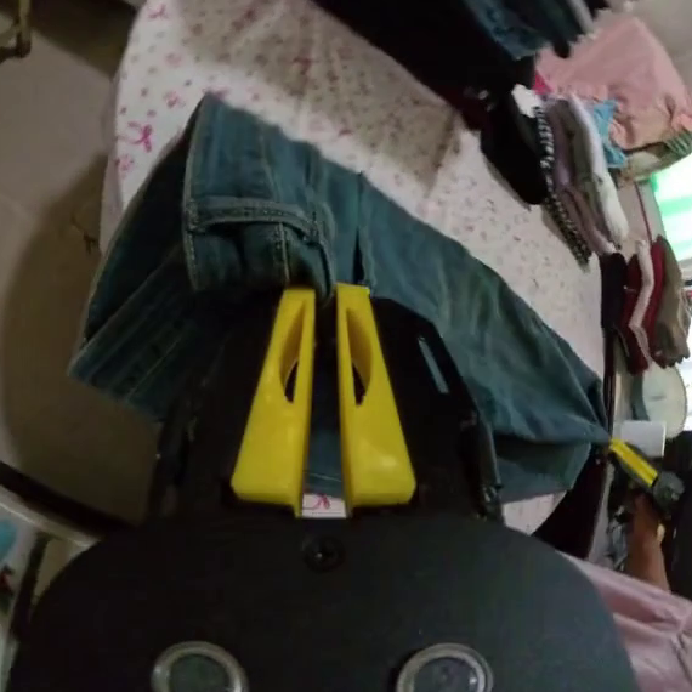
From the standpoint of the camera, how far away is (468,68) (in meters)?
0.39

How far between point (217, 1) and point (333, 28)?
16.6 centimetres

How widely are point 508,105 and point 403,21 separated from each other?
0.28 metres

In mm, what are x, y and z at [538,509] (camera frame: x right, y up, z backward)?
(346, -306, -538)

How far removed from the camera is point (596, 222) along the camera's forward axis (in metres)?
0.69

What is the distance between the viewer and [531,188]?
0.56 m

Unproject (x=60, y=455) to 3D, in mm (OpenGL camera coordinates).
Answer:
(-759, -334, -711)

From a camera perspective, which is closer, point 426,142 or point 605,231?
point 426,142

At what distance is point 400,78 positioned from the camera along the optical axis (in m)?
0.40

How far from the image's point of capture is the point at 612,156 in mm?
1342

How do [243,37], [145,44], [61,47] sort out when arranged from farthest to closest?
1. [61,47]
2. [243,37]
3. [145,44]

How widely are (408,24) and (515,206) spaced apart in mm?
376

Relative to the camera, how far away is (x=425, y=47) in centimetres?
36.6

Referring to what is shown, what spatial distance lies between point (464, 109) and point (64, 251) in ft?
3.39

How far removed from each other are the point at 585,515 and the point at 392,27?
46.90 inches

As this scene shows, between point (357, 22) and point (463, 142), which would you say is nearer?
point (357, 22)

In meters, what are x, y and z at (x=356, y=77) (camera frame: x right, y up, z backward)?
(0.018, 0.334, -0.342)

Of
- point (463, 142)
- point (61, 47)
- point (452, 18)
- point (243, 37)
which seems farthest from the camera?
point (61, 47)

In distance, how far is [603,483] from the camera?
77.2 centimetres

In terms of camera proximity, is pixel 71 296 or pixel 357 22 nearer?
pixel 357 22

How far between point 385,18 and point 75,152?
0.97m

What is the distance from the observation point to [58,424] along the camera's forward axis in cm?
71.5

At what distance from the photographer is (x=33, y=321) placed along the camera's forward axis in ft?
2.22
